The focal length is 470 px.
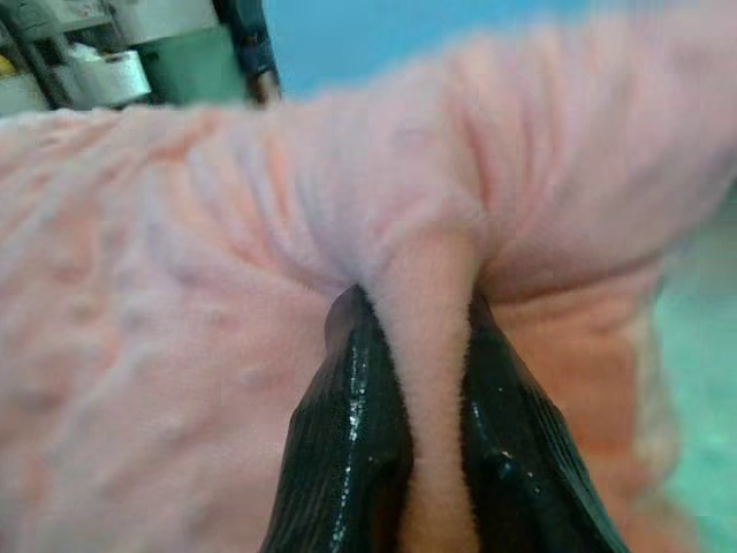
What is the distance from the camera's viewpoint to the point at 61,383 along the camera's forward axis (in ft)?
0.360

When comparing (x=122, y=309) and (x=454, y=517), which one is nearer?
(x=454, y=517)

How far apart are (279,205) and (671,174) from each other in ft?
0.271

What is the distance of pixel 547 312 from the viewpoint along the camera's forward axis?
0.326 feet

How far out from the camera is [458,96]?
97 millimetres

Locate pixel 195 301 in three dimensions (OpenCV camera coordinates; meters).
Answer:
(-0.040, 0.007, 0.109)

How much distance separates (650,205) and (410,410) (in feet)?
0.231

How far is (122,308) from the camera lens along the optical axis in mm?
113

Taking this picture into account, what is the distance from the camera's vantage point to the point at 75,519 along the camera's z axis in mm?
91

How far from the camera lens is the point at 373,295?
7.3 cm

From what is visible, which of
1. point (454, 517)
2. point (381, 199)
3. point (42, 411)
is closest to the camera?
point (454, 517)

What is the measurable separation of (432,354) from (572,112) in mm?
65

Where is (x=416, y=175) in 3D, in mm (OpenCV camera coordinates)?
(8, -16, 81)

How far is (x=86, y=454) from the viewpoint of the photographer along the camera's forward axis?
0.098 m

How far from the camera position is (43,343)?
0.378ft

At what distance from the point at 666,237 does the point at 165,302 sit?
0.111 m

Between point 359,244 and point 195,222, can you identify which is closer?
point 359,244

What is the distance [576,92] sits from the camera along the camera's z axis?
0.320ft

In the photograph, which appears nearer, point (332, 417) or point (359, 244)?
point (332, 417)

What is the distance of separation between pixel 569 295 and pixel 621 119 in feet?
0.123

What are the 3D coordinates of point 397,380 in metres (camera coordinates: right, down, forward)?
(0.004, 0.015, 0.064)

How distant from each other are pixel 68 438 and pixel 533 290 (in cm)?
10.4

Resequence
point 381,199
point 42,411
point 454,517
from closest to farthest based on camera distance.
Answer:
point 454,517 < point 381,199 < point 42,411
